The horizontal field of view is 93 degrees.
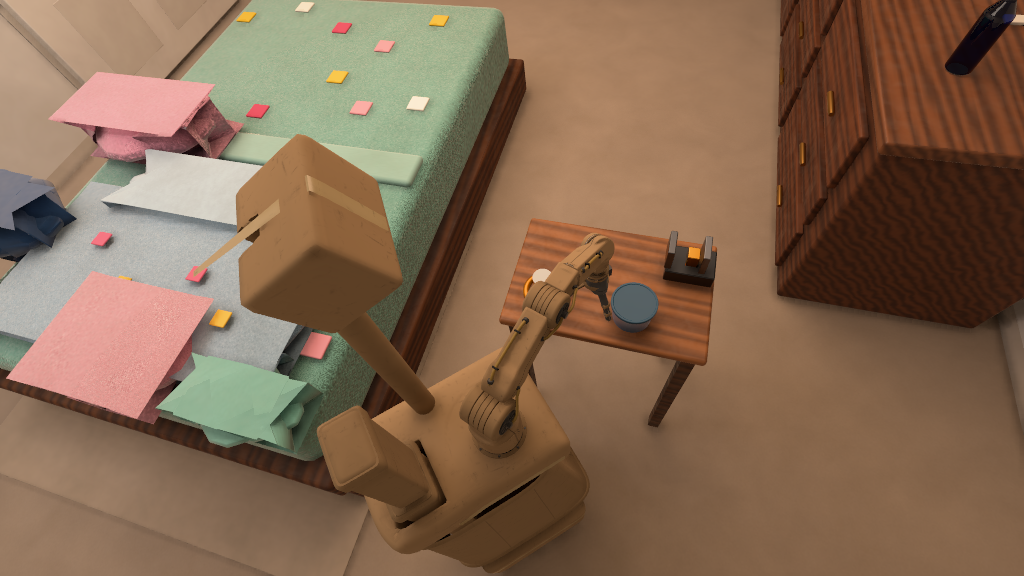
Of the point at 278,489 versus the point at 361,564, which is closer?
the point at 361,564

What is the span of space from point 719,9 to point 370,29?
2.381 m

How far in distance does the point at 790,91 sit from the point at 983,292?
51.14 inches

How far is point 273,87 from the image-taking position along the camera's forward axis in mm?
2488

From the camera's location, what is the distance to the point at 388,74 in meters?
2.440

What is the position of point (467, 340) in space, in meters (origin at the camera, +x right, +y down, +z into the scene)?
(-0.211, 0.248, 2.291)

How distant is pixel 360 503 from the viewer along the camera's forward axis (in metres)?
1.964

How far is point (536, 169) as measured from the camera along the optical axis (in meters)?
2.791

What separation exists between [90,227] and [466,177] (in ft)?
5.273

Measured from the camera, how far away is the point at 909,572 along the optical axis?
5.472ft

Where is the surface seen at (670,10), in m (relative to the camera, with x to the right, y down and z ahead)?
(1.118, -1.957, 3.413)

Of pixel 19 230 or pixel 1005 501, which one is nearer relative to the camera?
pixel 1005 501

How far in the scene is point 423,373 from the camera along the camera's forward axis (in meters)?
2.231

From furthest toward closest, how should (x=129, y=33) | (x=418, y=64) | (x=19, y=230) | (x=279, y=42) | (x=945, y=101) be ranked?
(x=129, y=33) > (x=279, y=42) > (x=418, y=64) > (x=19, y=230) > (x=945, y=101)

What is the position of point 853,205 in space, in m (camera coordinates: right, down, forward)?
(1.176, -0.284, 1.667)

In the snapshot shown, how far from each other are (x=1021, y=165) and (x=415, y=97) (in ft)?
7.186

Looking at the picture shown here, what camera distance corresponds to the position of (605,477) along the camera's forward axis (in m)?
1.924

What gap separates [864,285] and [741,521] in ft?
3.567

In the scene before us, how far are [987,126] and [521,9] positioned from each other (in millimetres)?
3031

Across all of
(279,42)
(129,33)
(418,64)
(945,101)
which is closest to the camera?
(945,101)

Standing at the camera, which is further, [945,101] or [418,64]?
[418,64]

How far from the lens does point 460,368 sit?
2.223 m

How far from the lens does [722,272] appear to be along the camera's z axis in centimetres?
232.8
